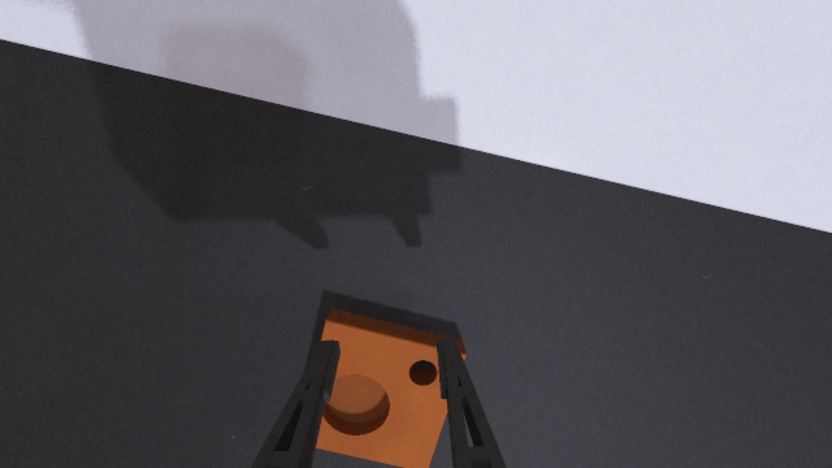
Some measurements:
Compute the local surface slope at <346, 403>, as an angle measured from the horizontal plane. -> roughly 0°
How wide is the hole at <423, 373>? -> roughly 12 millimetres
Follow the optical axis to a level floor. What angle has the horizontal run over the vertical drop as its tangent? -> roughly 12°
